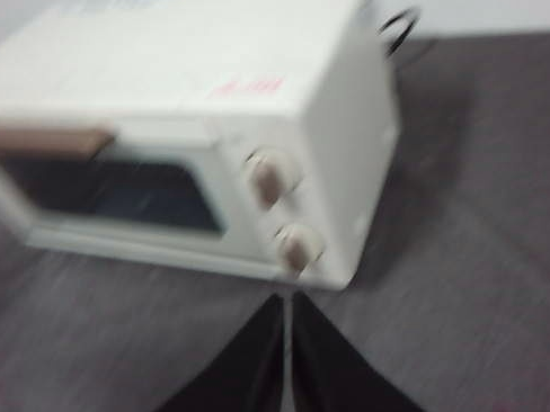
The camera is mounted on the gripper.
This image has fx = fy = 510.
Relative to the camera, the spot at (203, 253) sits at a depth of 18 inches.
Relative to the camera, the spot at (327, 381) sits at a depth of 3 inches.
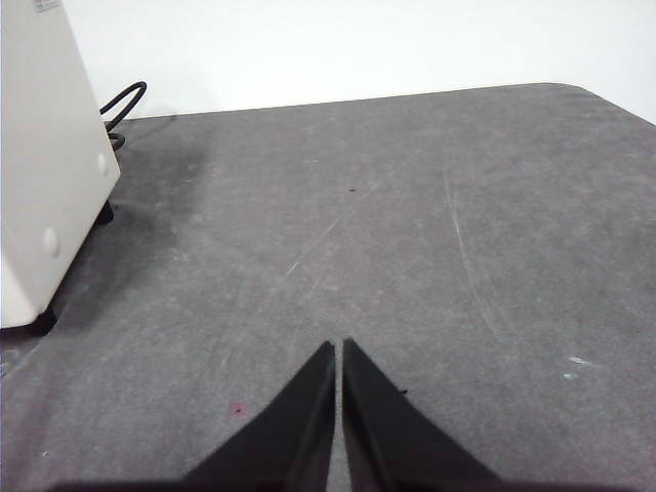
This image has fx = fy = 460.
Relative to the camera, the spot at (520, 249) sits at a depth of 14 inches.
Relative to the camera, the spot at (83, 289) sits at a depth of 13 inches.
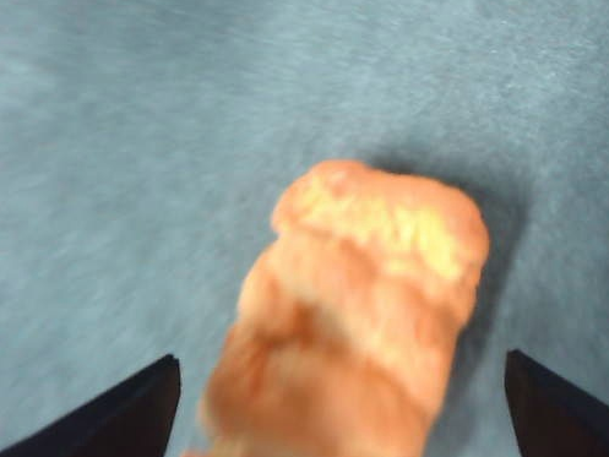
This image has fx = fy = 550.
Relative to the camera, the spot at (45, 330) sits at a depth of 7 inches.
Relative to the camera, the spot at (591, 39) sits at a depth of 6 inches.
